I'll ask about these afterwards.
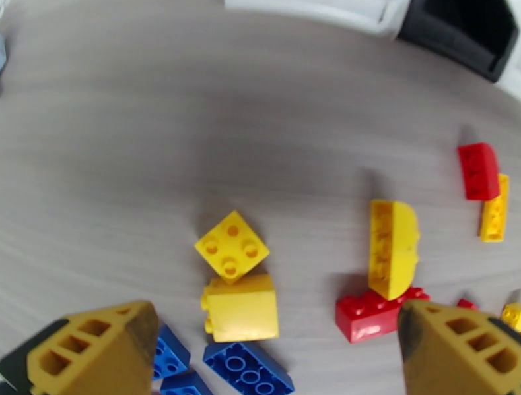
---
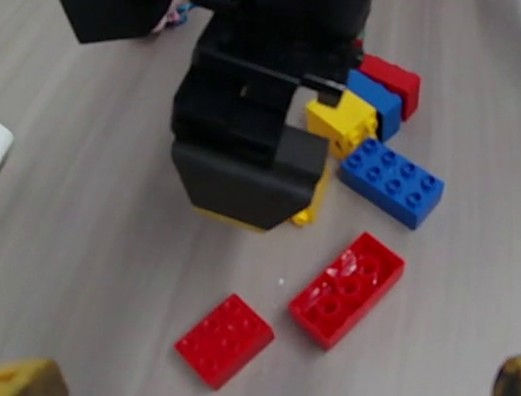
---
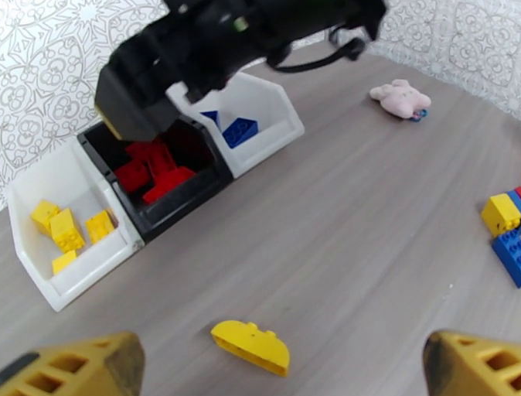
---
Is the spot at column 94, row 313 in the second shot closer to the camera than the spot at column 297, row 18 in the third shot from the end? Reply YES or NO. NO.
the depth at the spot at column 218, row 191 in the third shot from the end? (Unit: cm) Roughly 17.4 cm.
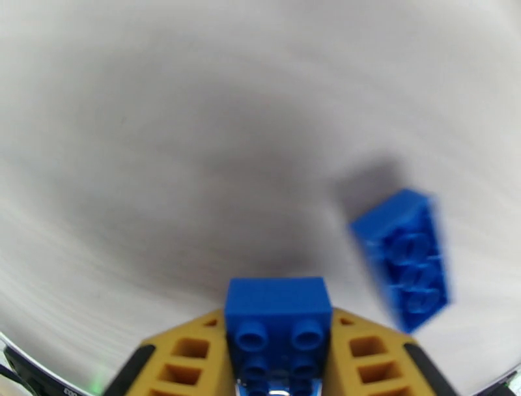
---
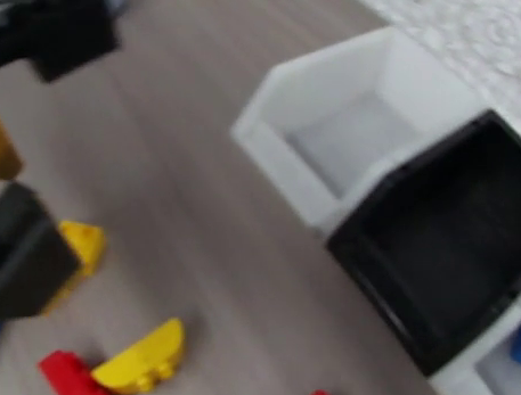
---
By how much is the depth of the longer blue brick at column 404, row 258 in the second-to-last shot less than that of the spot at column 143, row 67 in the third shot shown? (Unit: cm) 8.2 cm.
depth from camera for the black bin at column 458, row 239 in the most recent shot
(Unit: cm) Roughly 37.2 cm.
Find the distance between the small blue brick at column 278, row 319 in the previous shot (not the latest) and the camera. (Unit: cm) Roughly 6.9 cm.
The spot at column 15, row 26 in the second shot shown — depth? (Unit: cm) Roughly 54.1 cm.
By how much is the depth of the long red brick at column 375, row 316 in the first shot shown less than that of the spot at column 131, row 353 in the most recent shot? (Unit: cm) 12.1 cm.
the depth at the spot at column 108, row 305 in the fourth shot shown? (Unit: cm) Roughly 10.2 cm.
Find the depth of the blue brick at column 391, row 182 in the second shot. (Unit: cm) Roughly 30.1 cm.
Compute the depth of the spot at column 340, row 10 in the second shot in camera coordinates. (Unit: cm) Roughly 17.6 cm.
